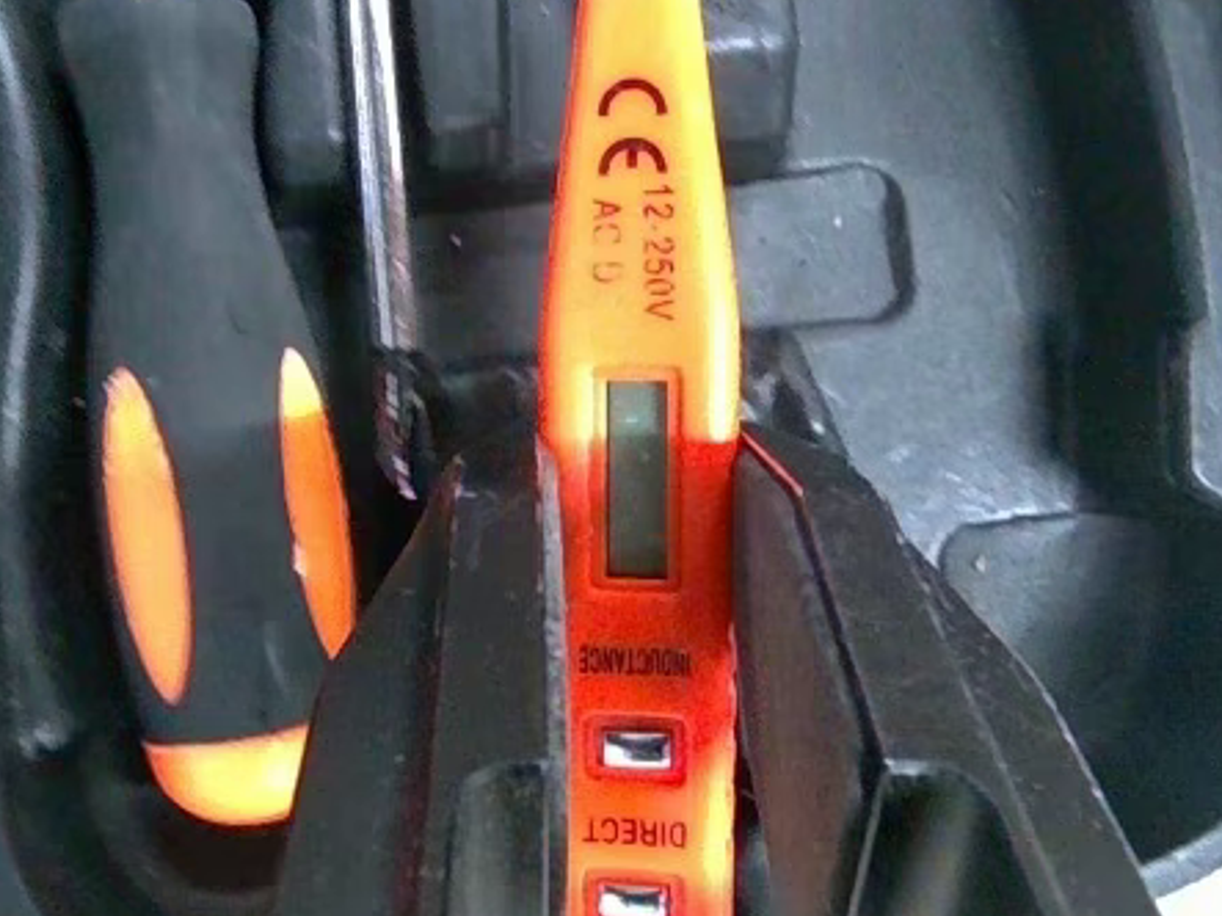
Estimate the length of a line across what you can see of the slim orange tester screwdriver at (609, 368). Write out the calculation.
Real size ~ 1.8 cm
Endpoints: (539, 368), (740, 368)
Apparent size = 740 - 539 = 201 px
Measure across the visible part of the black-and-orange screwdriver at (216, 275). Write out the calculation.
Real size ~ 1.8 cm
Endpoints: (93, 292), (284, 267)
Apparent size = sqrt((284 - 93)**2 + (292 - 267)**2) = 193 px
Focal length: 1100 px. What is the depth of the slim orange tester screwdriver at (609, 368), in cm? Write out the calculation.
Depth = focal length * real size / apparent size = 1100 * 1.8 / 201 = 9.9 cm
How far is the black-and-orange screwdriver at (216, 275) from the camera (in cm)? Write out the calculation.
Depth = focal length * real size / apparent size = 1100 * 1.8 / 193 = 10.3 cm
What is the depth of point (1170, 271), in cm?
11.7
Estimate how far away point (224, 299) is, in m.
0.103
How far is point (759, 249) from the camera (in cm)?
12.0
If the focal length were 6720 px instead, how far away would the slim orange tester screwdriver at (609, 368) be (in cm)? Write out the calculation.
Depth = focal length * real size / apparent size = 6720 * 1.8 / 201 = 60.2 cm
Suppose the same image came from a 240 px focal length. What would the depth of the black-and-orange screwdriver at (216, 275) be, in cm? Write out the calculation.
Depth = focal length * real size / apparent size = 240 * 1.8 / 193 = 2.2 cm
